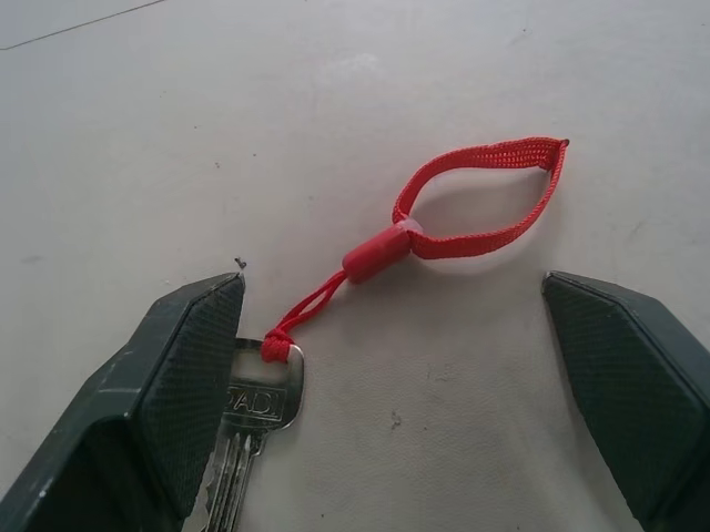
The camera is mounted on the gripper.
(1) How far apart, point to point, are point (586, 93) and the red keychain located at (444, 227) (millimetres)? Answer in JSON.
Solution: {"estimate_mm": 61}
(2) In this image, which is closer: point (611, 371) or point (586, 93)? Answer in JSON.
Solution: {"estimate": "point (611, 371)"}
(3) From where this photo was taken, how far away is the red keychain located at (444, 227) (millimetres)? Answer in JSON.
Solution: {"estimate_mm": 113}
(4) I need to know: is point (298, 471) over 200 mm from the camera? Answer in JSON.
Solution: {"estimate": false}
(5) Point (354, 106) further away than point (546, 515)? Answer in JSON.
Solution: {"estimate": true}
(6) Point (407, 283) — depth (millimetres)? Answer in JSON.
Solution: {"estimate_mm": 107}
